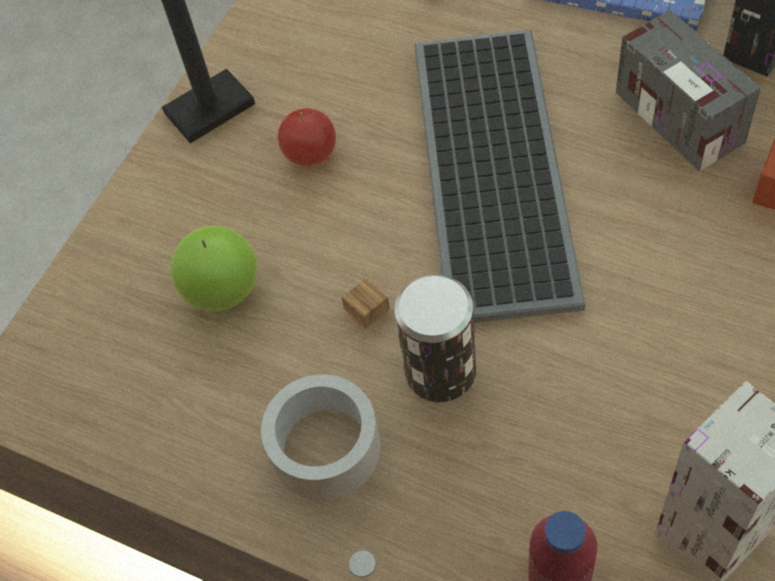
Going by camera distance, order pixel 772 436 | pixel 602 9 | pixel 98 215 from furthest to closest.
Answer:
pixel 602 9
pixel 98 215
pixel 772 436

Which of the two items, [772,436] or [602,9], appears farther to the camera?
[602,9]

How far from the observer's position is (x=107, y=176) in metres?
2.244

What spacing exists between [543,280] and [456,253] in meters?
0.089

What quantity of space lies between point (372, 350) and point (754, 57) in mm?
515

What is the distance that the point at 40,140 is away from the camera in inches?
90.90

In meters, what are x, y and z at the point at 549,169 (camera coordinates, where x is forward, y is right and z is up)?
(1.147, 0.163, 0.122)

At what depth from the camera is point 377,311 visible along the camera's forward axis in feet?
3.551

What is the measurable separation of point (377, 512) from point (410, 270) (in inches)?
9.84

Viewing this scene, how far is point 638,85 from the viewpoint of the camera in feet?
3.822

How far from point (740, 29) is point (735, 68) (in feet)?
0.305

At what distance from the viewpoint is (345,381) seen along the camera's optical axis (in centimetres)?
100.6

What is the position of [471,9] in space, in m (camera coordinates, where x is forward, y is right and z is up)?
(1.298, 0.095, 0.321)

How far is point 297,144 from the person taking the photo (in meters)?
1.157

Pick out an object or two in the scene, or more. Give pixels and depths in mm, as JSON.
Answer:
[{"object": "box", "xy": [686, 89], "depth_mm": 1098}, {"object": "bottle", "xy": [562, 549], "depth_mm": 843}]

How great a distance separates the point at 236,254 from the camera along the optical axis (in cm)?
106.6

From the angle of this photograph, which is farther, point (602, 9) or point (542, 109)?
point (602, 9)

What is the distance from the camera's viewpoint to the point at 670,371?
1036mm
